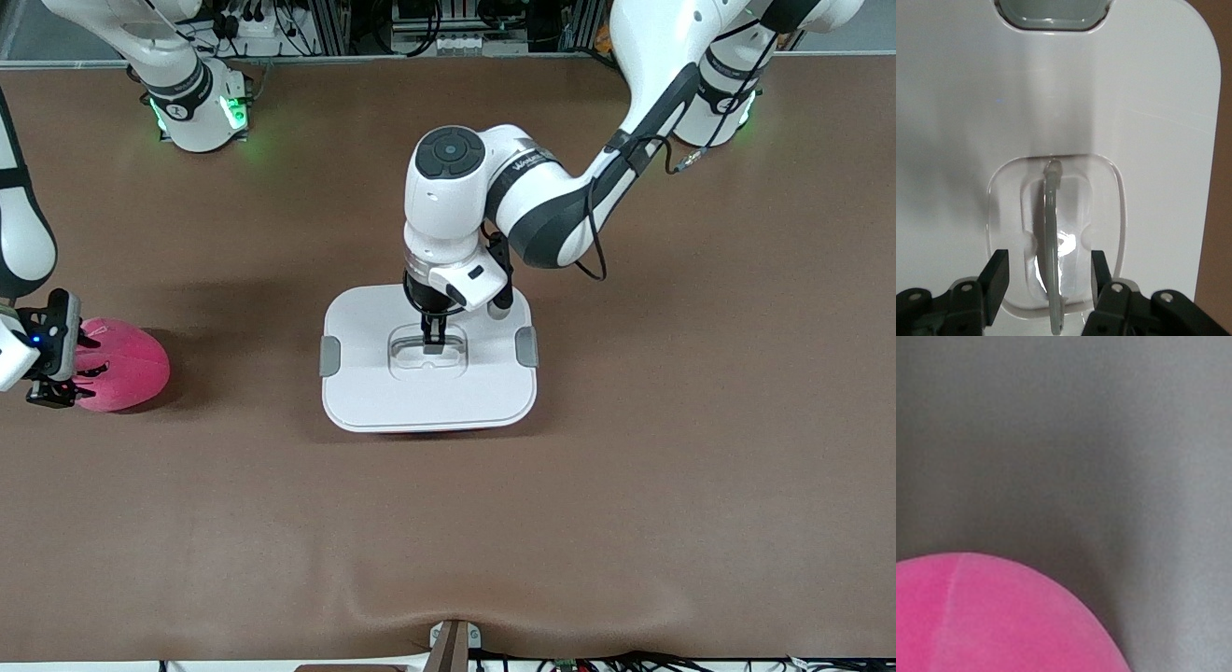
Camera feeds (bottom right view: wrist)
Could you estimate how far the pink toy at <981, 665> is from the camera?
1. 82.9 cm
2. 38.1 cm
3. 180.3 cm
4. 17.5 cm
4
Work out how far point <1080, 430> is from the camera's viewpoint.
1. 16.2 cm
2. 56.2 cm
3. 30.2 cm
3
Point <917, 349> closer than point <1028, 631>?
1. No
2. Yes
1
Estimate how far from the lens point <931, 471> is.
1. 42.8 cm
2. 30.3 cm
2
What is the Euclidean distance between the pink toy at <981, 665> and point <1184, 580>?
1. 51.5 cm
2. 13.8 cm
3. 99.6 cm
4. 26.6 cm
2
